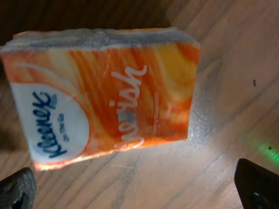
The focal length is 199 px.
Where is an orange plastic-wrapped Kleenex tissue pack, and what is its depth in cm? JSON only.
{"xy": [105, 97], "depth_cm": 7.5}
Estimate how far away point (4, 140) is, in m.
0.105
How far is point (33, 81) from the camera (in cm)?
6.6
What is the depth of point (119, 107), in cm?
7.8
